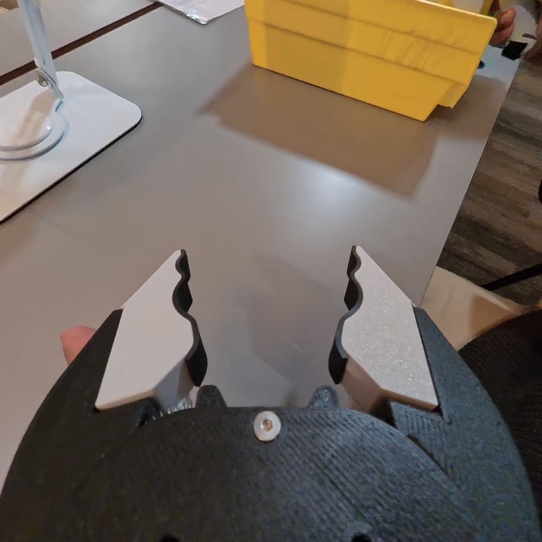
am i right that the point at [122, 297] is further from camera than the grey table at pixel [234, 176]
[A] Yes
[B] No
[B] No

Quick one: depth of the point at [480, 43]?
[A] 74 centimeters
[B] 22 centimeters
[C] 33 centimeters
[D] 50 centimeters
[B] 22 centimeters

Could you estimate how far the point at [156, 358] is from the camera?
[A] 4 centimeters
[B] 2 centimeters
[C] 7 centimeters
[C] 7 centimeters

